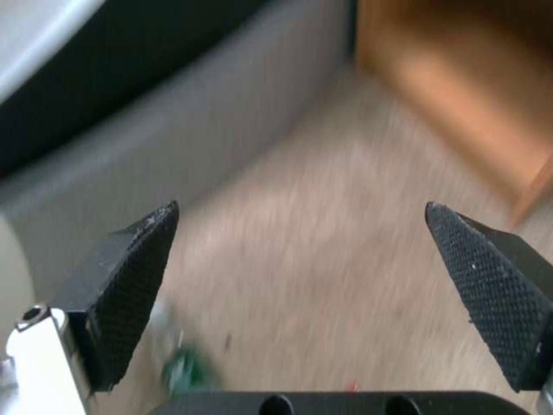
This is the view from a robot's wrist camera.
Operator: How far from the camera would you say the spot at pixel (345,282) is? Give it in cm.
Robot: 46.7 cm
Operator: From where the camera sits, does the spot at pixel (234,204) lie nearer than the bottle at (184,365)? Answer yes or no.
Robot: no
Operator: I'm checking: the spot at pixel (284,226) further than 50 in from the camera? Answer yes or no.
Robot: no
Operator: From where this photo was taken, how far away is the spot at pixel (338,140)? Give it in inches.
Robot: 23.9 in
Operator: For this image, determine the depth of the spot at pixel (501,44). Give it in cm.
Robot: 55.8 cm
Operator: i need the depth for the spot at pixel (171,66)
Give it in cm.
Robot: 41.0 cm
